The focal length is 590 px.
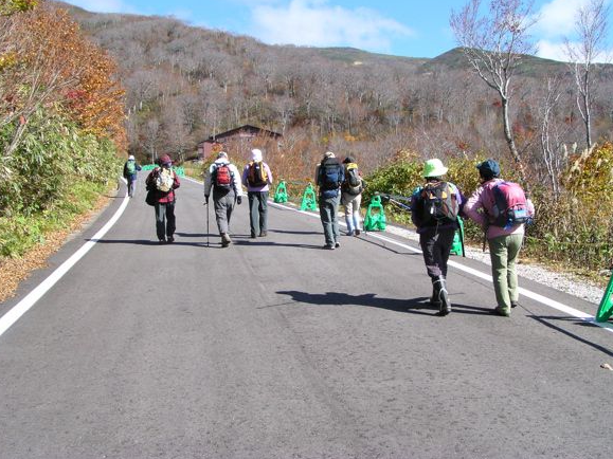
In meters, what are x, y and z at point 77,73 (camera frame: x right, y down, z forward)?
(-5.26, -3.59, 13.64)

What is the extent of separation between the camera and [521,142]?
2131 cm

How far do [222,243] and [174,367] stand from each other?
6.24m

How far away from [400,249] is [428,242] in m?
4.38

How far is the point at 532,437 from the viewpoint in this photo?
348 cm

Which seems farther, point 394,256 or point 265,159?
point 265,159

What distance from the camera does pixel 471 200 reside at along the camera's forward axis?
244 inches

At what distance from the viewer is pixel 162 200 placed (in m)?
11.1

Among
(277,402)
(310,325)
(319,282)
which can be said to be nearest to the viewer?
(277,402)

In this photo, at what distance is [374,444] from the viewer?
3.40 meters

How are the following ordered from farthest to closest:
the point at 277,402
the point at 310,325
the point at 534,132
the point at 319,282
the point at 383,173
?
1. the point at 383,173
2. the point at 534,132
3. the point at 319,282
4. the point at 310,325
5. the point at 277,402

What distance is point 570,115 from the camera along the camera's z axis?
42.9 metres

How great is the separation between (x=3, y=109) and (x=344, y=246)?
6214 mm

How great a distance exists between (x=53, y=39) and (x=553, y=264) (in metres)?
14.6

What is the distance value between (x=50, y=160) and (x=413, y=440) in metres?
12.2

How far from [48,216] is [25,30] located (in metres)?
3.99

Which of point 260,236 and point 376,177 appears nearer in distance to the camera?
point 260,236

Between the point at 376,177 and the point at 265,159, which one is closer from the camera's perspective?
the point at 376,177

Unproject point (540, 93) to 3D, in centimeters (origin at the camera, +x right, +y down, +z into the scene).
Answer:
(1055, -613, 2674)

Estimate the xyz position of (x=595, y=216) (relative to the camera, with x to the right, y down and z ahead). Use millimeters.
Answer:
(5210, -239, 10705)

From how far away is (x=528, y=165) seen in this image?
13.4 meters

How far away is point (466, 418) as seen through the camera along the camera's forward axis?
3.73 meters

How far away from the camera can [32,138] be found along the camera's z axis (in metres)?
11.8
